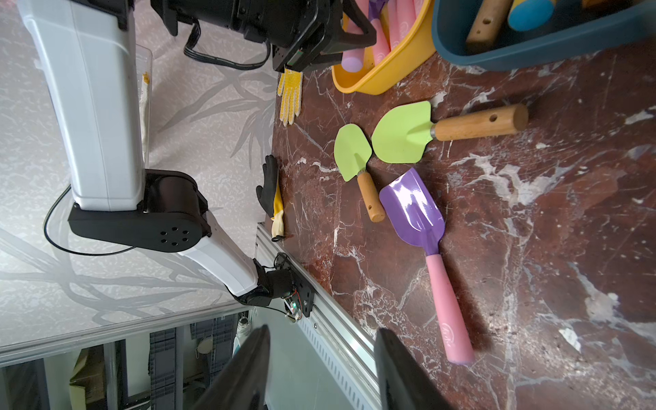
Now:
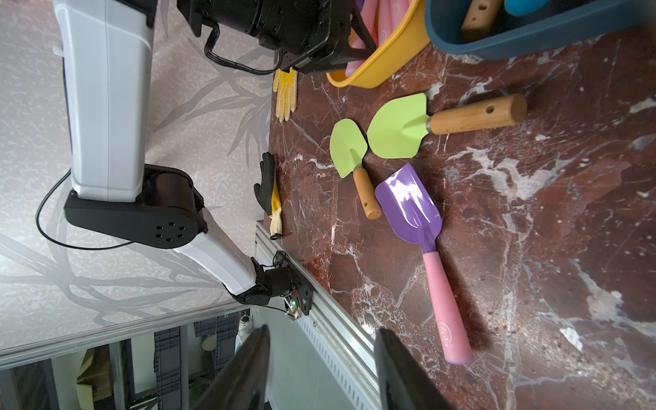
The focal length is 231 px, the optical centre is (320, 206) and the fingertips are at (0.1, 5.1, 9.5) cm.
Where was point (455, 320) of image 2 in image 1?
[457, 322]
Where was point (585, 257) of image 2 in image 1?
[583, 260]
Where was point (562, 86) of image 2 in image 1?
[562, 98]
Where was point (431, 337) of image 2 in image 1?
[433, 338]
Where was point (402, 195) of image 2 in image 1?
[406, 199]
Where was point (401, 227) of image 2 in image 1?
[405, 230]
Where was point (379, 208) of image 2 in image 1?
[383, 212]
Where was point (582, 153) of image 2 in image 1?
[580, 161]
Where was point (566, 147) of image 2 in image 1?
[565, 155]
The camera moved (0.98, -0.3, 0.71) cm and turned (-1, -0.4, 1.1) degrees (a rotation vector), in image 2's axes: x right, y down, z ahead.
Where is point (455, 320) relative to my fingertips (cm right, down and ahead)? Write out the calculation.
Match in image 1: (457, 322)
Lens distortion: small
With the camera's turn undone = (457, 322) rotated by (1, 0.4, -1.1) degrees = (460, 315)
Parallax in x = 460 - 455 = 5 px, too small to triangulate
Depth ≈ 23.2 cm
Right of the camera ≈ 13.6 cm
Down from the camera ≈ 10.7 cm
Offset = (right, down, depth) - fingertips = (13.6, 10.7, 23.2) - (0.1, 5.1, 9.5) = (13.5, 5.6, 13.7) cm
Between the fingers? no
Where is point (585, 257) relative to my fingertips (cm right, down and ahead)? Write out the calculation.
Match in image 1: (583, 260)
Lens distortion: small
With the camera's turn undone = (583, 260) rotated by (1, 0.4, -1.1) degrees = (587, 251)
Parallax in y = 251 - 257 = -6 px, too small to triangulate
Depth ≈ 17.4 cm
Right of the camera ≈ 20.0 cm
Down from the camera ≈ 3.6 cm
Offset = (right, down, depth) - fingertips = (20.0, 3.6, 17.4) - (0.1, 5.1, 9.5) = (19.9, -1.5, 7.9) cm
Between the fingers? no
